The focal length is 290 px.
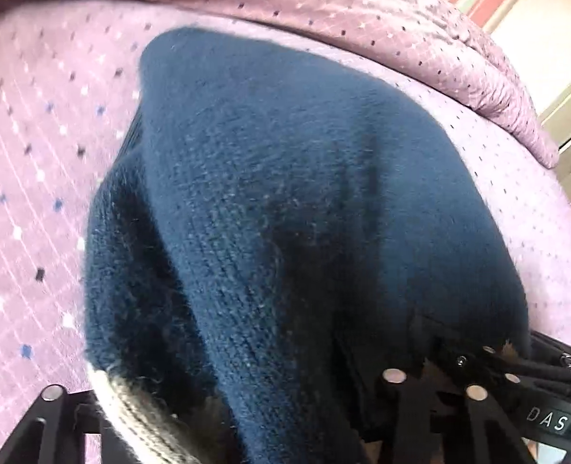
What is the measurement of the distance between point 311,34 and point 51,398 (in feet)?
1.575

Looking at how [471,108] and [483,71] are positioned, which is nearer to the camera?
[483,71]

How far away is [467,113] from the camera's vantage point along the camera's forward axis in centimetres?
50.8

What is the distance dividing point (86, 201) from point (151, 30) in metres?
0.240

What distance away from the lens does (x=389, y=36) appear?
14.78 inches

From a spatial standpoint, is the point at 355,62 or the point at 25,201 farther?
the point at 355,62

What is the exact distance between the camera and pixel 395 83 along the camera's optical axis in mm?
402

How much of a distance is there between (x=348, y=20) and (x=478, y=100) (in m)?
0.368

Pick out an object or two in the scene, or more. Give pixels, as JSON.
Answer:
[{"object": "dark blue knit sweater", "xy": [286, 229]}]

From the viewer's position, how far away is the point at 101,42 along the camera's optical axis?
225 millimetres

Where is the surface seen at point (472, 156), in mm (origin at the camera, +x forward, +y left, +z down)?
(396, -306, -125)

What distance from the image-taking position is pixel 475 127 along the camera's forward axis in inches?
18.98

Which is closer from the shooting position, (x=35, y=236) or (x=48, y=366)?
(x=48, y=366)

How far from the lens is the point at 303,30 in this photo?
360 millimetres

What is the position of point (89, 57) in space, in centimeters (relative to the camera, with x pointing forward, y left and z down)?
(21.2, 19.6, -18.6)

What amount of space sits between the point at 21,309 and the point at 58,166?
0.105 metres

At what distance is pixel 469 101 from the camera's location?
0.512 meters

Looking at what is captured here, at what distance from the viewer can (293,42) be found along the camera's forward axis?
0.349 metres
